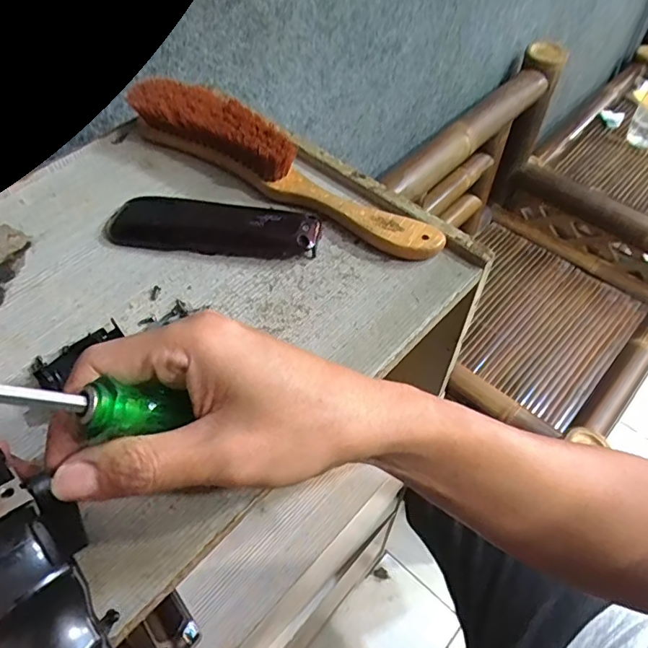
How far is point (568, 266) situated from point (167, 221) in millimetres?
1014

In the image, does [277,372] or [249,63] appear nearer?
[277,372]

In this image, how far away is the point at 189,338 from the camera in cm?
21.1

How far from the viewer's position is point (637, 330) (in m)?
1.05

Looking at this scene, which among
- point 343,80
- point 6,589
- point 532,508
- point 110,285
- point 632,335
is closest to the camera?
point 6,589

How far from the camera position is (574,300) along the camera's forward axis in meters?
1.11

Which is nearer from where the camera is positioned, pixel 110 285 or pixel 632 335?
pixel 110 285

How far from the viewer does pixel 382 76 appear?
70.5cm

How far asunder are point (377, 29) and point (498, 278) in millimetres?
675

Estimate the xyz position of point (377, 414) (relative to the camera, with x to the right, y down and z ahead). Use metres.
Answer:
(0.024, 0.040, 0.233)

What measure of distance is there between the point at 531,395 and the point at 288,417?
37.89 inches

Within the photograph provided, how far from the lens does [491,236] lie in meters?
1.19

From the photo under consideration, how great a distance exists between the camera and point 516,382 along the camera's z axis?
1075 mm

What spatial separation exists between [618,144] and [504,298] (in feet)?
1.88

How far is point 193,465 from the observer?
206 millimetres

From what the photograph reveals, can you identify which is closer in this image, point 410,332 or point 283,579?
point 410,332

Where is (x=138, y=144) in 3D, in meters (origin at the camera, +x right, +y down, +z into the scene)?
(-0.148, -0.143, 0.417)

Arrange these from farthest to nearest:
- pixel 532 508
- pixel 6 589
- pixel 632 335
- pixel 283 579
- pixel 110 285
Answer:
pixel 632 335
pixel 283 579
pixel 110 285
pixel 532 508
pixel 6 589

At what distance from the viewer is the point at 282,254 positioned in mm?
349

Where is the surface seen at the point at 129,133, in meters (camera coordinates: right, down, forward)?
(-0.157, -0.153, 0.421)

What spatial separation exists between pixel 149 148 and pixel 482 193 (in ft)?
2.69

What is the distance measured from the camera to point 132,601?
0.24m

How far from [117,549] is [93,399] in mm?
93
